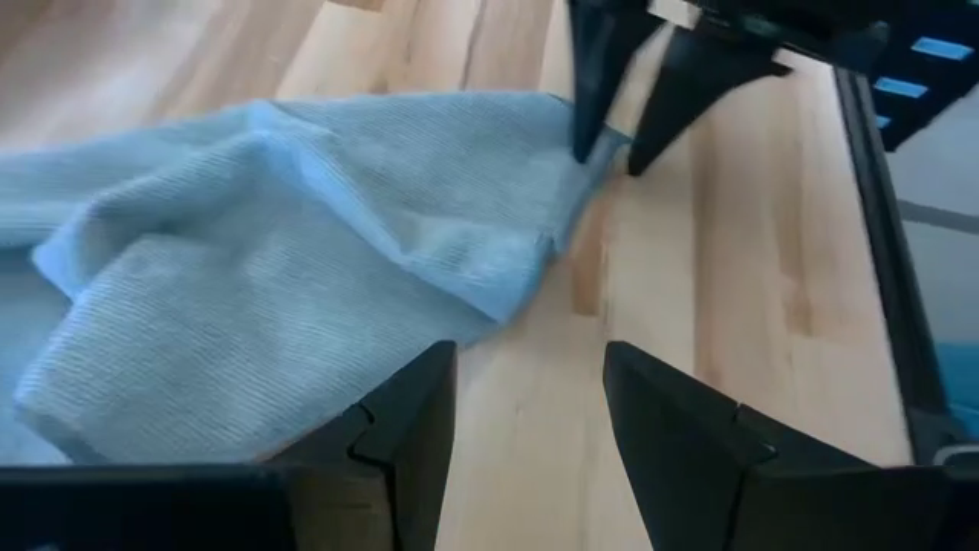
Question: How far in the gripper's pointing direction does the cloth at pixel (x=269, y=242) lie beyond the fingertips? Tell me briefly.
Answer: The cloth at pixel (x=269, y=242) is 10.5 centimetres ahead.

Question: Estimate how far the cloth at pixel (x=269, y=242) sits to the left or right of the gripper tips. Tell me briefly.
Answer: For the cloth at pixel (x=269, y=242): 10.5 centimetres to the left.

